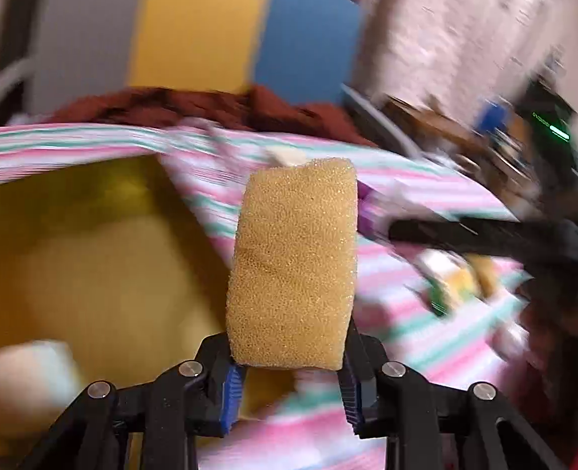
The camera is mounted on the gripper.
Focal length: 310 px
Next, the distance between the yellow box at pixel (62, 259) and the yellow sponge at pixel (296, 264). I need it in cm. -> 26.1 cm.
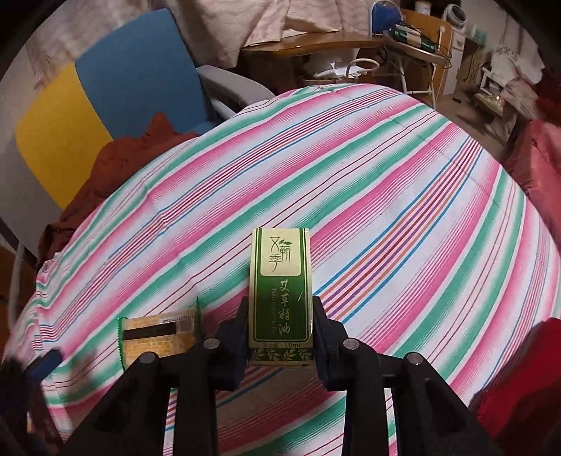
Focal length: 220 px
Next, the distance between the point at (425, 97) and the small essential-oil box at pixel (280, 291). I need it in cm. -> 179.9 cm.
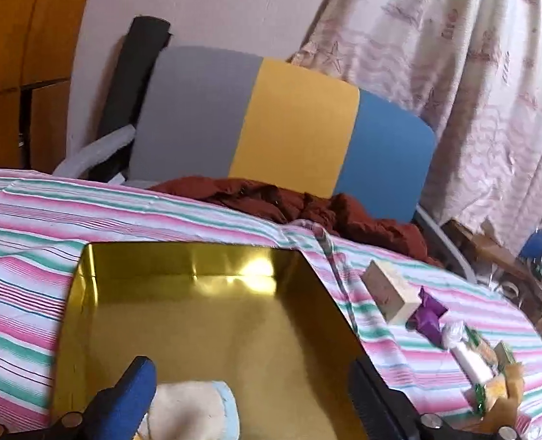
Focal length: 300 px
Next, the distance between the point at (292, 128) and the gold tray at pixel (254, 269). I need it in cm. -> 73.8 cm.
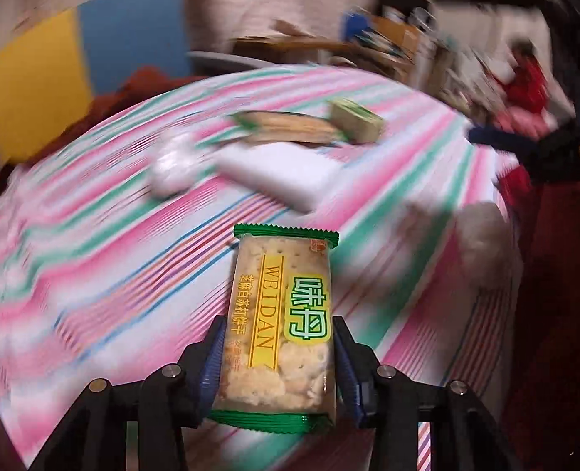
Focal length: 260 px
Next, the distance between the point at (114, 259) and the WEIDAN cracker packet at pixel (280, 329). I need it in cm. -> 12.7 cm.
